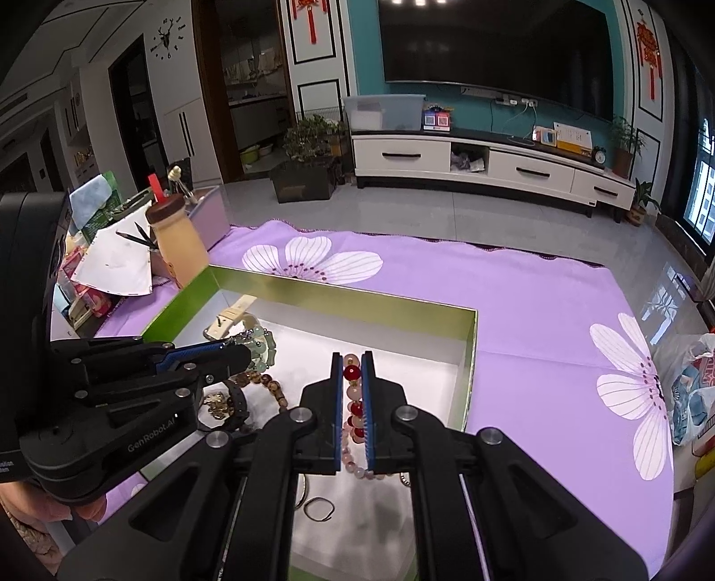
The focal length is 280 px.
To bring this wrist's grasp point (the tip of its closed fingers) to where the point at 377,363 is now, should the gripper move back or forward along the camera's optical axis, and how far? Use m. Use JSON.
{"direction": "forward", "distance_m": 0.119}

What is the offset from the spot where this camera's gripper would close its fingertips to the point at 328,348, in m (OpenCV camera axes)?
(-0.026, 0.020, 0.136)

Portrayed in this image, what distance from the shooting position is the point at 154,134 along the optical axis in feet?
8.902

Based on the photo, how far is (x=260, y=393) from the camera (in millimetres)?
233

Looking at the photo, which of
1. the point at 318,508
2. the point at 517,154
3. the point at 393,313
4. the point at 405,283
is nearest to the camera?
the point at 318,508

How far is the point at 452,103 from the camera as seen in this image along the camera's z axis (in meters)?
1.437

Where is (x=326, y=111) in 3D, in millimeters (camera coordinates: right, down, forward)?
(-194, -1295, 1679)

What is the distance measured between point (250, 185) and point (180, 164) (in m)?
1.998

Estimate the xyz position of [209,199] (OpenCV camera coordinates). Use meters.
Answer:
(-0.258, -0.163, 0.426)

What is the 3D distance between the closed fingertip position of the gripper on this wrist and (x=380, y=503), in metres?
0.119

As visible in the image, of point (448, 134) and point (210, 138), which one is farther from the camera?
point (210, 138)

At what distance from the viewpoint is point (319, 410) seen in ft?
0.271

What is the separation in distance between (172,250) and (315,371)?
265mm

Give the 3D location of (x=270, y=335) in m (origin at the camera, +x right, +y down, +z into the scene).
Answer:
(-0.058, 0.031, 0.185)

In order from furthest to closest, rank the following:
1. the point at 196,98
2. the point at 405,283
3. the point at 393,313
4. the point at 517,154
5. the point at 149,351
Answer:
the point at 196,98 > the point at 517,154 > the point at 405,283 > the point at 393,313 > the point at 149,351

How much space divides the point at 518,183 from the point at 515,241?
512mm

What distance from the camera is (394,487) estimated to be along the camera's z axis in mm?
161

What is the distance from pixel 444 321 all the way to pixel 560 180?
1759 mm

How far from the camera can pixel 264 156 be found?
303.4 cm

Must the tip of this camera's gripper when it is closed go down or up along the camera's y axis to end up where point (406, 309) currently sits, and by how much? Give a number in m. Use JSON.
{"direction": "up", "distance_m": 0.022}

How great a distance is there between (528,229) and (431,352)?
1.400m

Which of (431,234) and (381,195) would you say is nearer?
(431,234)

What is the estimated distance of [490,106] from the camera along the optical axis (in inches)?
53.43

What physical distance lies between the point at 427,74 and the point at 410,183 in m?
0.780

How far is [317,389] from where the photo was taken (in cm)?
9.3

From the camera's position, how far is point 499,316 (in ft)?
0.903

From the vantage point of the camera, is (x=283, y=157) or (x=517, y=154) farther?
(x=283, y=157)
